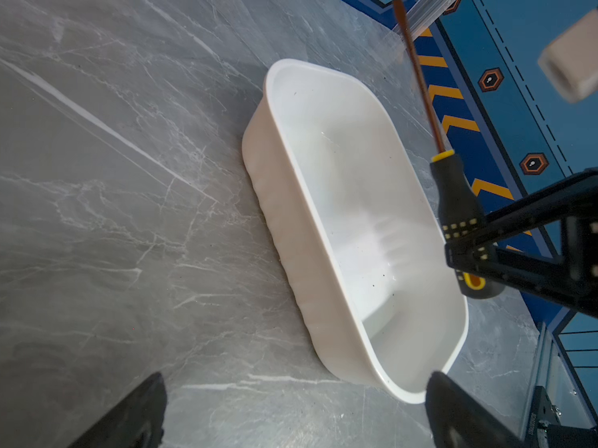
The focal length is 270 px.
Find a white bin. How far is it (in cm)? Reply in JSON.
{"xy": [343, 203], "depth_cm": 29.4}
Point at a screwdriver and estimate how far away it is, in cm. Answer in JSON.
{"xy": [461, 212], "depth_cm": 17.9}
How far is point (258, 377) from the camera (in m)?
0.178
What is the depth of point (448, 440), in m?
0.084
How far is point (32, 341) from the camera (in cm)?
12.2
